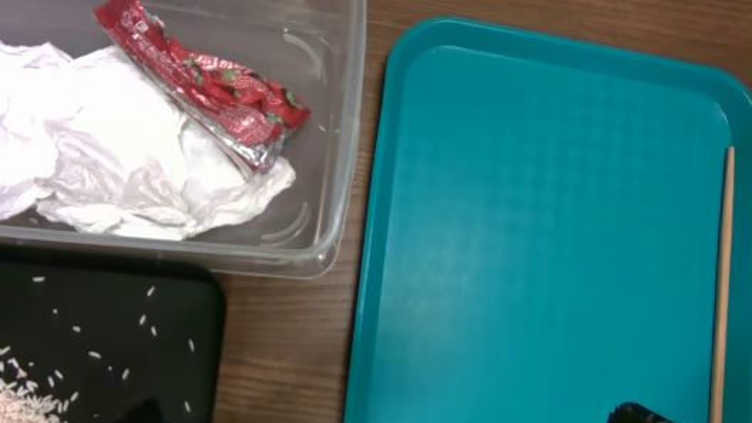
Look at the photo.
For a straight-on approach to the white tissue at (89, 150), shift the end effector 18.1 cm left and 0.9 cm up.
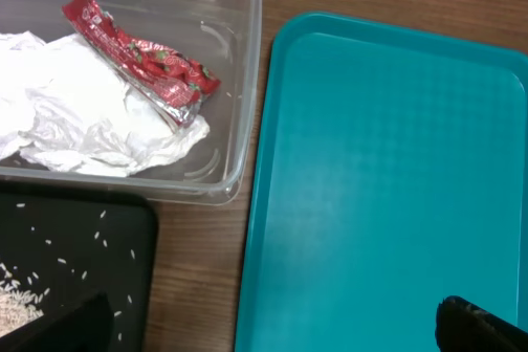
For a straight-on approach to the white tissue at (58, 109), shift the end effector 18.0 cm left and 0.9 cm up.
